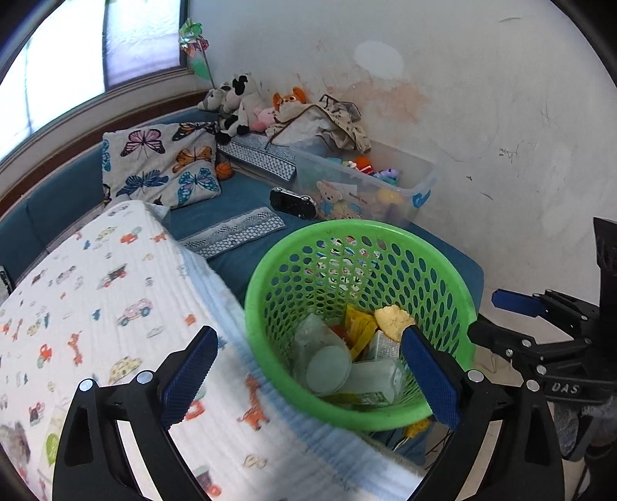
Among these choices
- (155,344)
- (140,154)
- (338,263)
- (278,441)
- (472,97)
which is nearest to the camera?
(278,441)

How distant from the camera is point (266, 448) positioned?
0.466 feet

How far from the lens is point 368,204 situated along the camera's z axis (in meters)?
0.642

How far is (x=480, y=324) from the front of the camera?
130 mm

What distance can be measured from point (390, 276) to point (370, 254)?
0.167 feet

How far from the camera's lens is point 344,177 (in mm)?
639

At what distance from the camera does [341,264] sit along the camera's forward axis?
0.370 meters

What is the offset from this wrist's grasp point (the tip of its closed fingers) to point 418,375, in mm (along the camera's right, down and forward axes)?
(49, 15, -42)

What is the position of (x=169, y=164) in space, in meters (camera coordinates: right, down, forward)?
(-0.614, -0.435, 0.864)

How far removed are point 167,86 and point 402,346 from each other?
6.783ft

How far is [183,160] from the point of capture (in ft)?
2.971

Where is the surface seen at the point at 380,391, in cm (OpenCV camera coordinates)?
(9.1, 16.3, 25.8)

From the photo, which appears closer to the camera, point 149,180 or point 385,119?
point 385,119

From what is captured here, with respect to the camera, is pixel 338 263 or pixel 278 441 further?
pixel 338 263

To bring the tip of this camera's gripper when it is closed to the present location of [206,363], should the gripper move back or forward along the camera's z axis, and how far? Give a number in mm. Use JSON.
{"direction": "back", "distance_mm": 35}

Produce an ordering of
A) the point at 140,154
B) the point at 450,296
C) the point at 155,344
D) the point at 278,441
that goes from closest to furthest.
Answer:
the point at 278,441, the point at 155,344, the point at 450,296, the point at 140,154

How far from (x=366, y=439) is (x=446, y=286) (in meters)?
0.220

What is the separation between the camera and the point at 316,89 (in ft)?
2.681

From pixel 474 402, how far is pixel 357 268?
0.328m

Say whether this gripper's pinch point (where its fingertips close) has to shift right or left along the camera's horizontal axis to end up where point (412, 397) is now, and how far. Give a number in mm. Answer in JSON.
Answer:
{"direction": "right", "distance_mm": 119}

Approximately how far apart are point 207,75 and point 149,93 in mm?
552

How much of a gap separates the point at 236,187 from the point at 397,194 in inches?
28.66

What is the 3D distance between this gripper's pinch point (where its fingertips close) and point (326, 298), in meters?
0.288

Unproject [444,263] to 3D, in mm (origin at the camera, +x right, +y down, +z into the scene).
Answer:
(185, 1, 284)

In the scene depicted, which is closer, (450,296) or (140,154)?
(450,296)

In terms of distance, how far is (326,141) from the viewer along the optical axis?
0.800 m

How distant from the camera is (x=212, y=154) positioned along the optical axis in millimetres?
1020
